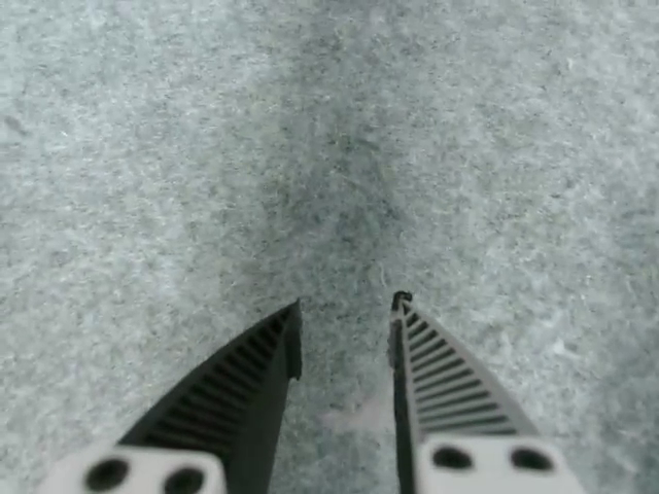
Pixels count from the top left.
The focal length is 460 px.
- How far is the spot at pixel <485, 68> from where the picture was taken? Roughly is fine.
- The camera is 20 cm from the spot at pixel <485, 68>.
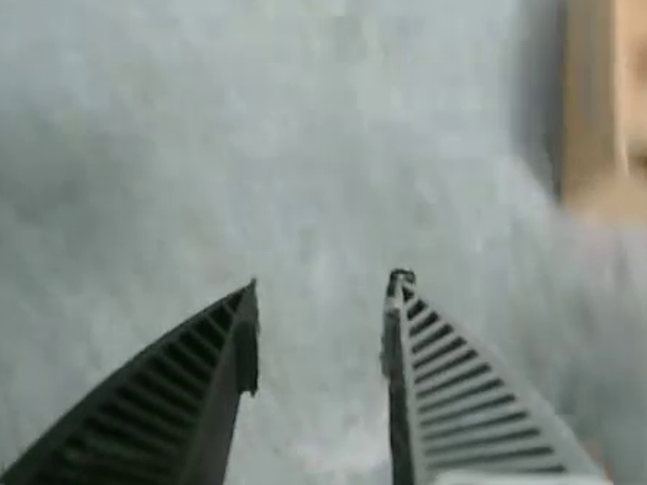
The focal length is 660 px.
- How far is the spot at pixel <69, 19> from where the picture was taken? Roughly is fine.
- The camera is 32 cm from the spot at pixel <69, 19>.
